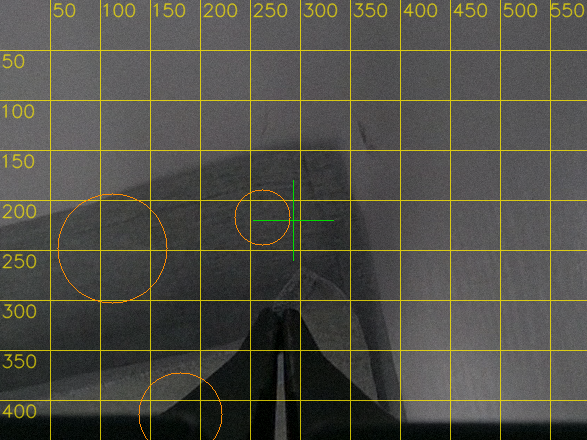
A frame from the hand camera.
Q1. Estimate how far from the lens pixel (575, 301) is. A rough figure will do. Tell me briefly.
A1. About 161 mm.

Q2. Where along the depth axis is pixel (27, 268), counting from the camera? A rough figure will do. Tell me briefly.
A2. 232 mm from the camera.

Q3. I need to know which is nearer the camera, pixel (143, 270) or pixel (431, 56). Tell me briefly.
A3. It's pixel (431, 56).

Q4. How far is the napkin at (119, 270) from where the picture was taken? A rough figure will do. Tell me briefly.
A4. About 215 mm from the camera.

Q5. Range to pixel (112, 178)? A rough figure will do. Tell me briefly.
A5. Roughly 207 mm.

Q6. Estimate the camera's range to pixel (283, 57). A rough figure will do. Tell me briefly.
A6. 176 mm or so.

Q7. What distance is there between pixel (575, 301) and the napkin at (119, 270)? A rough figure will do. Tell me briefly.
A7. Roughly 162 mm.

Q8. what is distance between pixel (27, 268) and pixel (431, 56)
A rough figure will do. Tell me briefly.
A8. My estimate is 183 mm.

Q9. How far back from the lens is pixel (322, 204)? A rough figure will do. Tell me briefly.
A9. Close to 181 mm.

